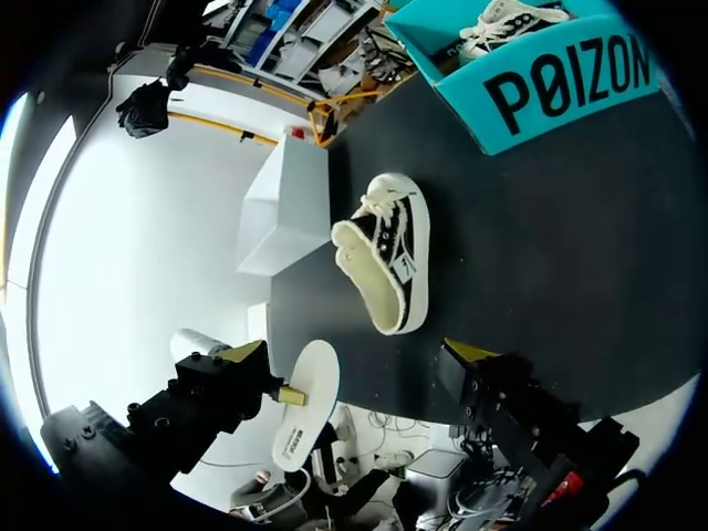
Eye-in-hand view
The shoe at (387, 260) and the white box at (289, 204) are 30.0 centimeters apart.
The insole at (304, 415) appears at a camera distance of 28.9 centimeters.
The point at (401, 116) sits 41.9 centimeters from the camera.
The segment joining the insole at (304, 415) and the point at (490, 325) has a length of 28.9 centimeters.
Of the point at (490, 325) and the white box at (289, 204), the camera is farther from the white box at (289, 204).
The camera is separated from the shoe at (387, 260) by 29.5 centimeters.
